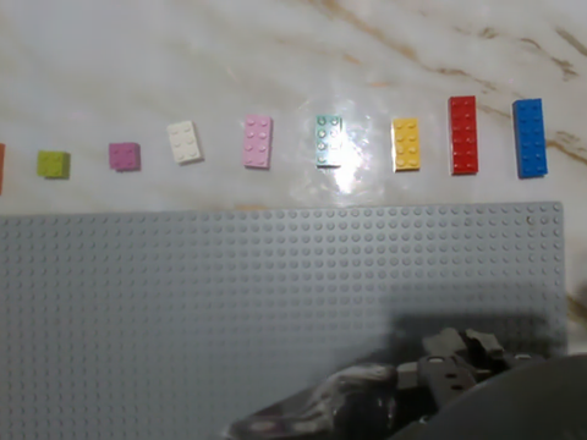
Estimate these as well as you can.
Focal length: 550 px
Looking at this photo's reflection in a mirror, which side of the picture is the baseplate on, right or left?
Right.

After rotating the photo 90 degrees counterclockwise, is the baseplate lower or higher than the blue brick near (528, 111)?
Lower.

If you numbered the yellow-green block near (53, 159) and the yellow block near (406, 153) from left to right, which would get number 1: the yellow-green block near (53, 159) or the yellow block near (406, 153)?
The yellow-green block.

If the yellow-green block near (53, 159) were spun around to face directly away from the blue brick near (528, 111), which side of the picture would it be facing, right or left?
Left.

